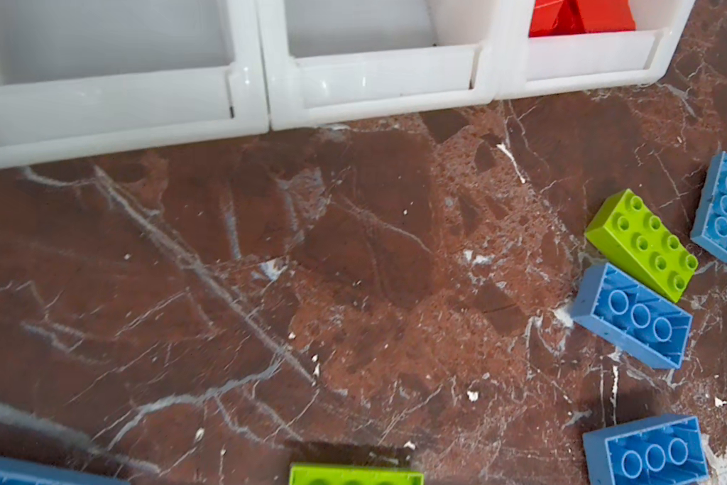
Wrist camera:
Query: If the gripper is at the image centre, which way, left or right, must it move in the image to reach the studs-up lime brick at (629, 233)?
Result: right
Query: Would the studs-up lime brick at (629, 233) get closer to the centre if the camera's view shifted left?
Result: no
